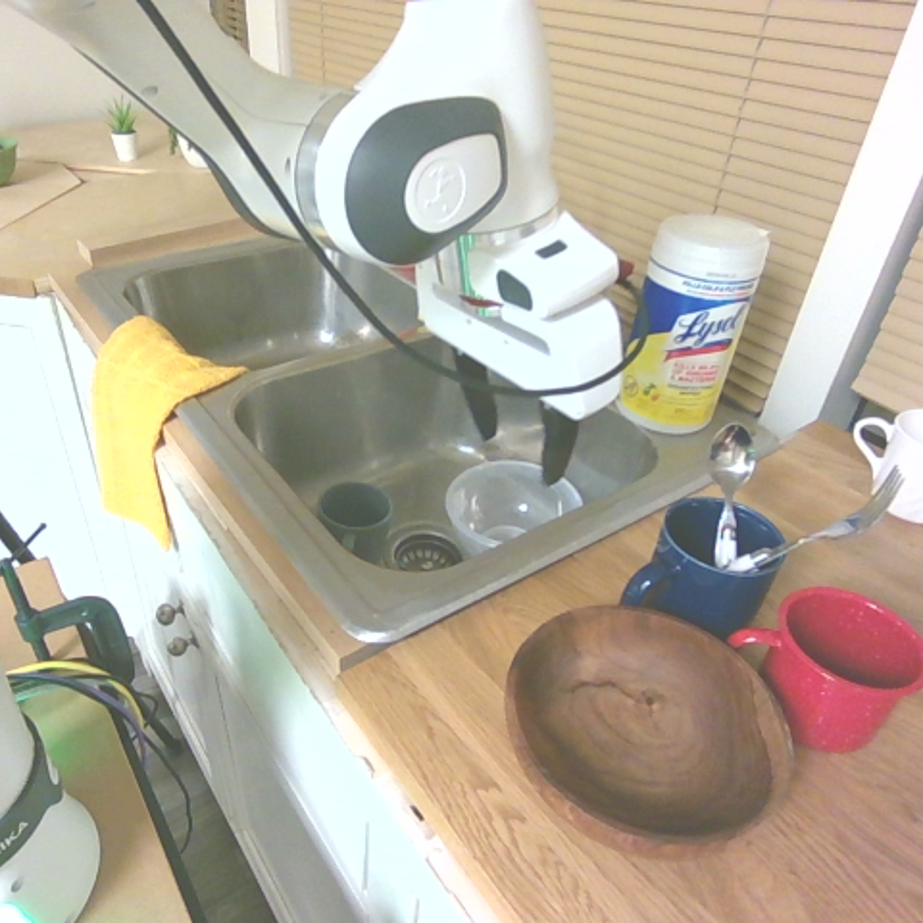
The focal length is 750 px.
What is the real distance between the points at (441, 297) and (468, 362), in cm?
5.9
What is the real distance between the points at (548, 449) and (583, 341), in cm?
11.9
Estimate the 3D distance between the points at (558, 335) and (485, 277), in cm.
6.2
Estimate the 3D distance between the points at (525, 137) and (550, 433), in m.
0.21
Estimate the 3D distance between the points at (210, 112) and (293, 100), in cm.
4.9
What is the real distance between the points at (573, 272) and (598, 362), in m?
0.06
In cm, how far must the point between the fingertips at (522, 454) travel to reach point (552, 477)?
5.1
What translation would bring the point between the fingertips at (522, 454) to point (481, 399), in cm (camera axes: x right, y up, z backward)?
-3.4, 4.8, -0.3
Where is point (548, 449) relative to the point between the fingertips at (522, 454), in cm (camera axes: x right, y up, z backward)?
0.6, 0.4, 6.7
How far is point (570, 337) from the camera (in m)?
0.47
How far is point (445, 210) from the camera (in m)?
0.41
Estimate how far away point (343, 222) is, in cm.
40.9
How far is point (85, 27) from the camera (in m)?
0.34
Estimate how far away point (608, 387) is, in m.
0.49
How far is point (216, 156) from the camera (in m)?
0.46
